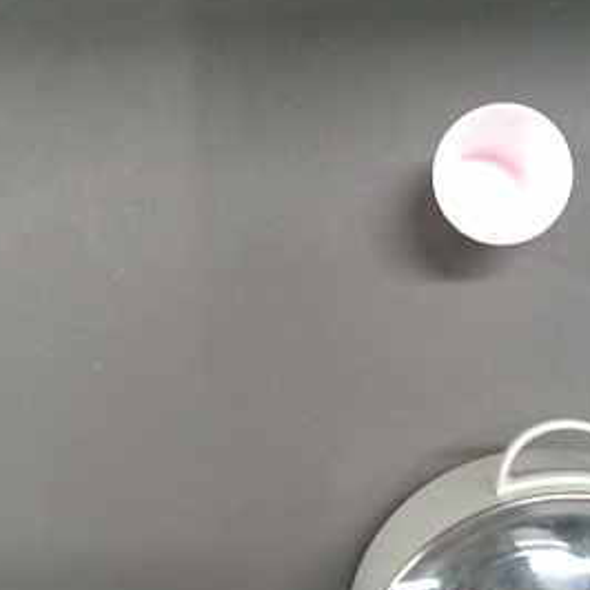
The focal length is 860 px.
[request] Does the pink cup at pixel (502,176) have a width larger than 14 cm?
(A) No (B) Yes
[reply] (A) No
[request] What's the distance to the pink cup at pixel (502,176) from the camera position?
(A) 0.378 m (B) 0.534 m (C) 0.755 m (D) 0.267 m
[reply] (B) 0.534 m
